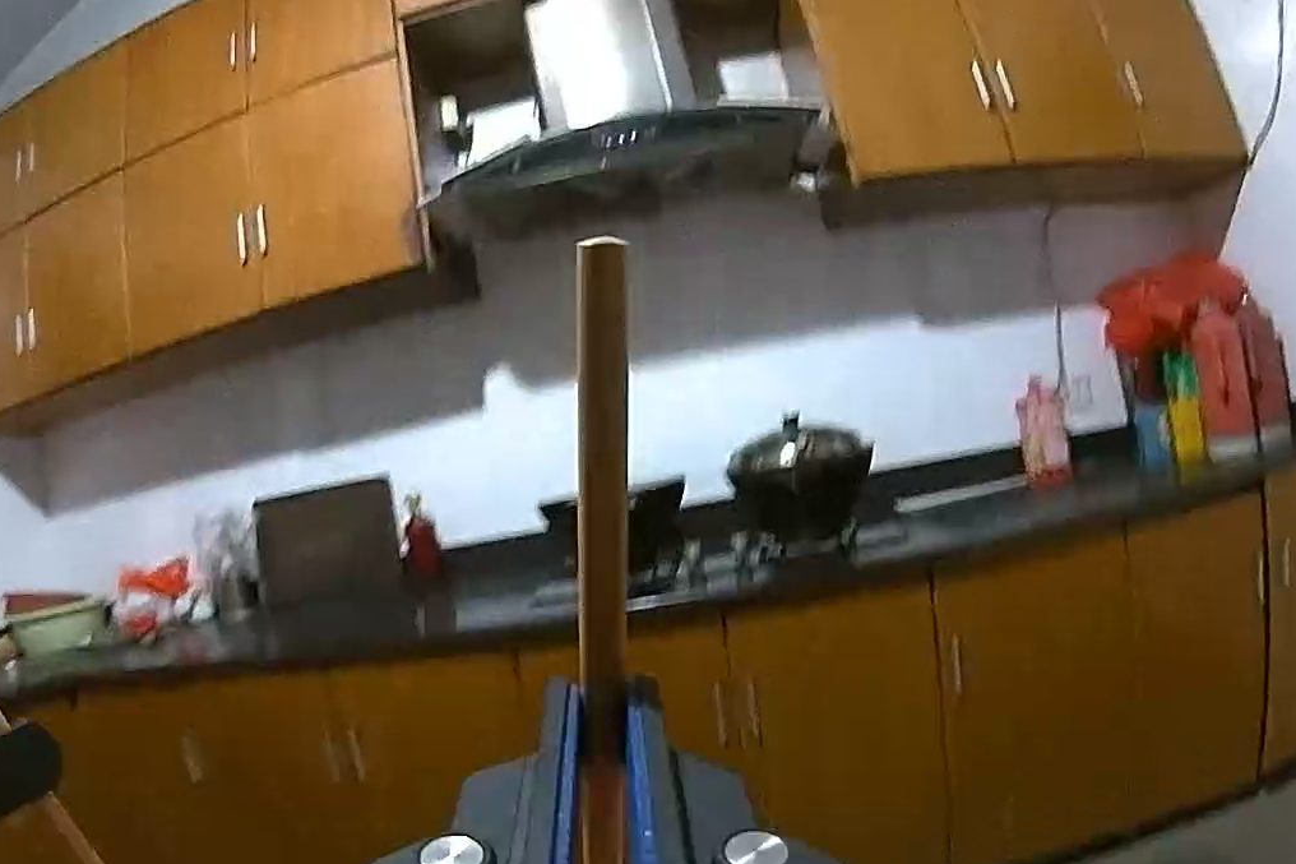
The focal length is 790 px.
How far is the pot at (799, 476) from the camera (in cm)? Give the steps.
Actual size ≈ 27.5 cm
Opposite edges: (731, 458), (858, 501)
Size in the image = √((858 − 731)² + (501 − 458)²) = 134 px
Depth = focal length × actual size ÷ size in the image = 790 × 27.5 ÷ 134 = 162.1 cm
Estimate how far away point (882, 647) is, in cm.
130.9
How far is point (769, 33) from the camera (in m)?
1.794
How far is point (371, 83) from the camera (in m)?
1.552
